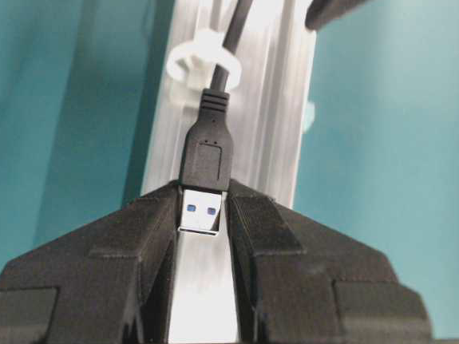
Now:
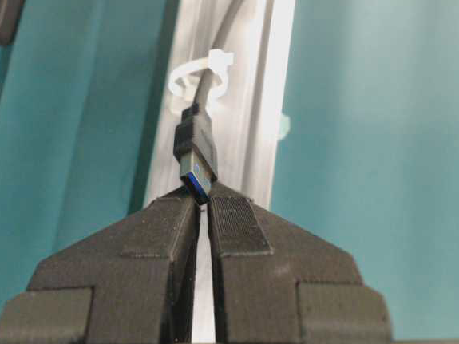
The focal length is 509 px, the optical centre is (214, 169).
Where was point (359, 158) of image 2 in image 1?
[398, 156]
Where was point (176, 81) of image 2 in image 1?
[177, 62]
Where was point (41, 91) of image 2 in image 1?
[13, 70]
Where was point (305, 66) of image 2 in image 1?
[335, 42]
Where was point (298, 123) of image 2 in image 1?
[325, 112]
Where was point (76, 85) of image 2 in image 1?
[56, 63]
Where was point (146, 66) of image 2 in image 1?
[141, 40]
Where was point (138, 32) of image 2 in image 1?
out of view
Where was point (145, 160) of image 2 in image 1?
[140, 156]
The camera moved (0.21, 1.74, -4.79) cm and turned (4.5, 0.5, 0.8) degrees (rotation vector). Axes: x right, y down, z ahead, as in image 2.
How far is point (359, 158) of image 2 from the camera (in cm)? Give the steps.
In image 1: (398, 156)
Lens distortion: small
Without the rotation = (398, 156) rotated by (-4.5, -0.5, -0.8) degrees = (393, 193)
Parallax in y = 193 - 158 = 35 px
Pixels from centre = 193 - 169 = 24 px
Depth = (focal length * move down - pixels from centre * move ahead) / parallax = (509 * 1.74 - 24 * (-4.79)) / 35 = (885.66 - (-114.96)) / 35 = 1000.62 / 35 = 28.6 cm
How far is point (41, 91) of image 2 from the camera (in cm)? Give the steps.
In image 1: (13, 70)
Lens distortion: small
Without the rotation = (13, 70) rotated by (-4.5, -0.5, -0.8) degrees = (9, 113)
Parallax in x = 9 - 41 = -32 px
Pixels from centre = 9 - 214 = -205 px
Depth = (focal length * move right - pixels from centre * move ahead) / parallax = (509 * 0.21 - (-205) * (-4.79)) / (-32) = (106.89 - 981.95) / (-32) = -875.06 / (-32) = 27.3 cm
